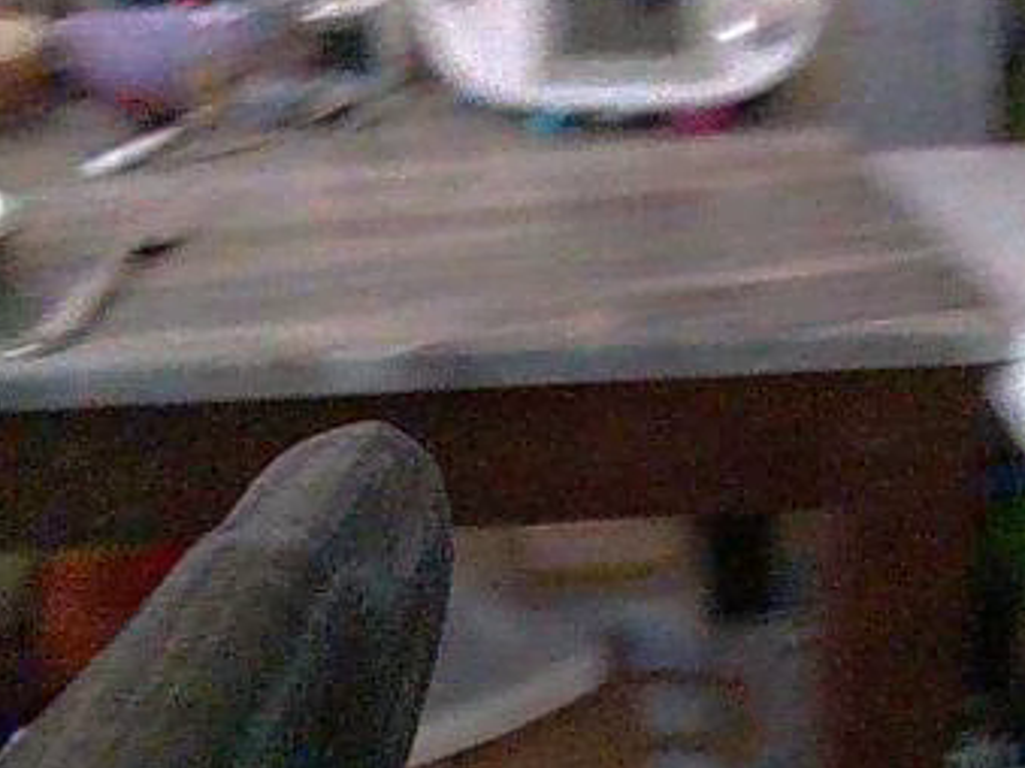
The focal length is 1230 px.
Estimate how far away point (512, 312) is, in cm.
47.1
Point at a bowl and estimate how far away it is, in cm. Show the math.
Pixel: (146, 61)
Edges: (69, 66), (247, 57)
Size in the image = sqrt((247 - 69)^2 + (66 - 57)^2) = 178 px
Real size: about 11.8 cm
Distance from the camera = focal length * real size / size in the image = 1230 * 11.8 / 178 = 81.5 cm
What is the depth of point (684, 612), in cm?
100.2
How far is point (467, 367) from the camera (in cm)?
44.6
